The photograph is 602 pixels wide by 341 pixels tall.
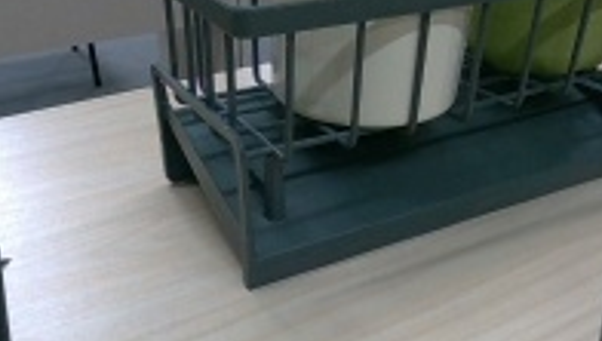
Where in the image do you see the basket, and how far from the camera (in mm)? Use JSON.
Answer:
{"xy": [431, 170], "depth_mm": 297}

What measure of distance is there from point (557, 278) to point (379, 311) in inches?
2.91

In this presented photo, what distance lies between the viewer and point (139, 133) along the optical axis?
0.373 m

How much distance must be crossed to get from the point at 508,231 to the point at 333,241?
80 millimetres

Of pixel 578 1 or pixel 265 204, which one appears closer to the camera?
pixel 265 204

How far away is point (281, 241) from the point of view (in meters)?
0.254

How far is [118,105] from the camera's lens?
41.0 cm

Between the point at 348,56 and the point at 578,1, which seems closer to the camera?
the point at 348,56

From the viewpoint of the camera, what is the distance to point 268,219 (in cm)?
26.1

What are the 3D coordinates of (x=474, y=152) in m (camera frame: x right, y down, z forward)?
(0.078, -0.008, 0.311)

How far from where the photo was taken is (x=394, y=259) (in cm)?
27.0

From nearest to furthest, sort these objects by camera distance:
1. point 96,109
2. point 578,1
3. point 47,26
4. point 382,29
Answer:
point 382,29 → point 578,1 → point 96,109 → point 47,26

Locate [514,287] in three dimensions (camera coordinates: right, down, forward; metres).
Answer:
(0.080, 0.044, 0.256)

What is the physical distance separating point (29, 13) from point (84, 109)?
3.874 feet

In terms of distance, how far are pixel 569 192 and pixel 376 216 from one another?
10.7 centimetres

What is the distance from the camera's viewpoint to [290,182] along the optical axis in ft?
0.910

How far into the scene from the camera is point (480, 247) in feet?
0.914

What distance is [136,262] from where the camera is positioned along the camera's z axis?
0.868 ft
